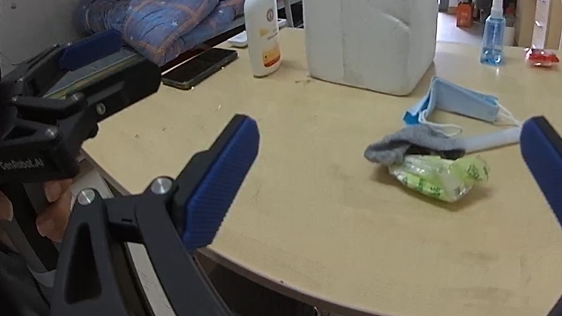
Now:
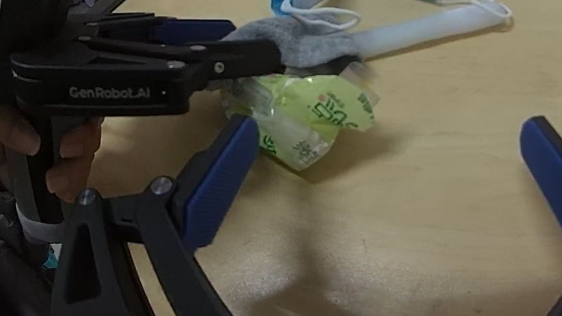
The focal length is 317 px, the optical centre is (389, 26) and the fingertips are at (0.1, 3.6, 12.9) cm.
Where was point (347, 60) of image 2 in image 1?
[458, 151]
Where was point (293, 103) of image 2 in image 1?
[456, 169]
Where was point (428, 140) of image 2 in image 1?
[504, 191]
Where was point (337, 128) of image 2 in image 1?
[474, 181]
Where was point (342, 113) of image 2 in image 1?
[477, 174]
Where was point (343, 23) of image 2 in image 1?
[451, 133]
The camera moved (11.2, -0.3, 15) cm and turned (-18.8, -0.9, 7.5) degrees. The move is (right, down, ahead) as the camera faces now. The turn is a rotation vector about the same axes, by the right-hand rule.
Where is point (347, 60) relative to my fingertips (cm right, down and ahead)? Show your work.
In image 1: (458, 151)
Lens distortion: too large to triangulate
Estimated depth ≈ 18.3 cm
Right of the camera = (x − centre x) × depth / focal length = (347 − 389) × 18.3 / 317 = -2.4 cm
Down from the camera = (y − centre y) × depth / focal length = (60 − 26) × 18.3 / 317 = 2.0 cm
From the fingertips = (right, down, depth) − fingertips = (-2.4, 2.0, 18.3) − (0.1, 3.6, 12.9) = (-2.5, -1.6, 5.4) cm
Between the fingers? no
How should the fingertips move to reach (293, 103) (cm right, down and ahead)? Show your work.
In image 1: (456, 169)
Lens distortion: too large to triangulate
Estimated depth ≈ 12.4 cm
Right of the camera ≈ -3.9 cm
Down from the camera ≈ 3.2 cm
From the fingertips = (right, down, depth) − fingertips = (-3.9, 3.2, 12.4) − (0.1, 3.6, 12.9) = (-4.0, -0.4, -0.5) cm
Between the fingers? maybe
